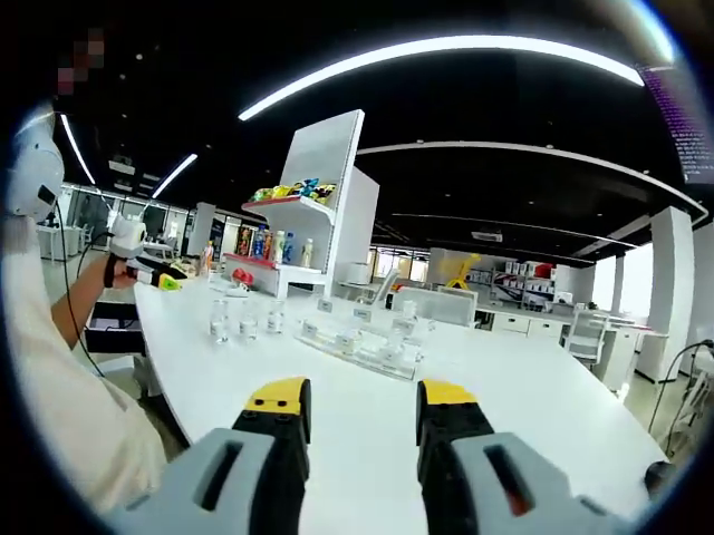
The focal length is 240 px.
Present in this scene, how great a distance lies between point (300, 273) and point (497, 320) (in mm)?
2017

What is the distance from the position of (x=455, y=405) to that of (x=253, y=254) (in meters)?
1.42

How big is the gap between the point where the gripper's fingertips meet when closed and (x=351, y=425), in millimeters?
218

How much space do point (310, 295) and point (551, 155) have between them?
3.23m

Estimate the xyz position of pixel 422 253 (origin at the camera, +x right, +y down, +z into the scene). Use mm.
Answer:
(1359, -352, 5659)

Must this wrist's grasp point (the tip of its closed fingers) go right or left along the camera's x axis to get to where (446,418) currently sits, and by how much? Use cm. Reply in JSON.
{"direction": "right", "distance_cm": 1.9}

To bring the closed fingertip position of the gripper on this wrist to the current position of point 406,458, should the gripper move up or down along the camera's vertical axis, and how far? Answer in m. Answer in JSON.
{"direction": "down", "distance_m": 0.172}

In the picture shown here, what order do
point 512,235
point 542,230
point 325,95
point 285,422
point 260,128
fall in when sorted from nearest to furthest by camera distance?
point 285,422, point 325,95, point 260,128, point 542,230, point 512,235

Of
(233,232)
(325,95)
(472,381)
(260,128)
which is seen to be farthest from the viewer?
(233,232)

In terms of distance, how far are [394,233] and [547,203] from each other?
345.1 cm

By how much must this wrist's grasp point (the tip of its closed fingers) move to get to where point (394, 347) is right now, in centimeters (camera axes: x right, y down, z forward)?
(4.9, 11.7, 36.3)

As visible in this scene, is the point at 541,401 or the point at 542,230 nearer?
the point at 541,401

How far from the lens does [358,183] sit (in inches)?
141.12

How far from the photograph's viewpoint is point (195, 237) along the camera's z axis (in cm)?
537.9

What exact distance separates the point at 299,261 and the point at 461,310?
39.66 inches

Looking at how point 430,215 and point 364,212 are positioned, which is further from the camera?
point 430,215

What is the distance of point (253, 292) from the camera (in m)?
1.12

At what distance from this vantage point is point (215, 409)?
22.1 cm

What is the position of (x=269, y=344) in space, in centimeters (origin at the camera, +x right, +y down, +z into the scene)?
(-23.1, 18.3, 50.8)

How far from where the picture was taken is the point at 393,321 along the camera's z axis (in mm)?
530

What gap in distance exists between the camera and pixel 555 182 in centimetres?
253.3

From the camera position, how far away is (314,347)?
55.5 cm

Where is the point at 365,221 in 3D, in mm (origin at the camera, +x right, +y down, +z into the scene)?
(-19, -767, 3825)

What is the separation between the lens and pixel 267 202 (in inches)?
52.76

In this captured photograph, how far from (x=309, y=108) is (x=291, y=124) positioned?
0.45 metres

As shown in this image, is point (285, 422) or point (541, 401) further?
point (541, 401)

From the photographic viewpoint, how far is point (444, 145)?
8.639 ft
